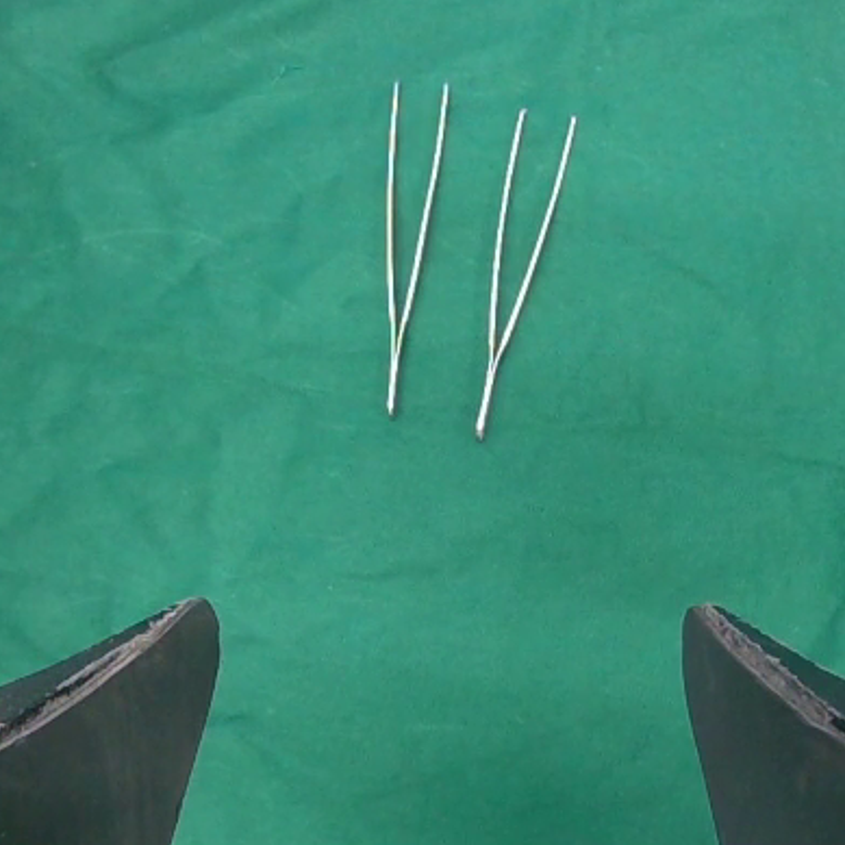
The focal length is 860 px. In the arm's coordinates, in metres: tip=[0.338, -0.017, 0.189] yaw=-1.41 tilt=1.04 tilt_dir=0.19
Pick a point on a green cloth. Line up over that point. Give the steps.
Green cloth: at (839, 381)
Spot straight below the gripper: (496, 638)
Error right in the image ≈ 0.128 m
Error up in the image ≈ 0.098 m
Image right, in the arm's axes = (cos(yaw), sin(yaw)) = (cos(-1.41), sin(-1.41)) = (0.160, -0.987)
Image up, in the arm's axes = (-sin(yaw), cos(yaw)) = (0.987, 0.160)
Move = error right × image right + error up × image up = 0.128 × (0.160, -0.987) + 0.098 × (0.987, 0.160) = (0.117, -0.111) m
Target = tip + move = (0.338, -0.017) + (0.117, -0.111) = (0.455, -0.128) m
Length of the move = √(0.117² + (-0.111)²) = 0.161 m
Lined up before moving (within 0.02 m)? 0.161 ≥ 0.02, so no
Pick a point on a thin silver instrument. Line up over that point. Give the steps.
Thin silver instrument: at (394, 322)
Spot straight below the gripper: (496, 638)
Error right in the image ≈ -0.042 m
Error up in the image ≈ 0.122 m
Image right, in the arm's axes = (cos(yaw), sin(yaw)) = (cos(-1.41), sin(-1.41)) = (0.160, -0.987)
Image up, in the arm's axes = (-sin(yaw), cos(yaw)) = (0.987, 0.160)
Move = error right × image right + error up × image up = -0.042 × (0.160, -0.987) + 0.122 × (0.987, 0.160) = (0.114, 0.061) m
Target = tip + move = (0.338, -0.017) + (0.114, 0.061) = (0.452, 0.044) m
Length of the move = √(0.114² + 0.061²) = 0.129 m
Lined up before moving (within 0.02 m)? 0.129 ≥ 0.02, so no
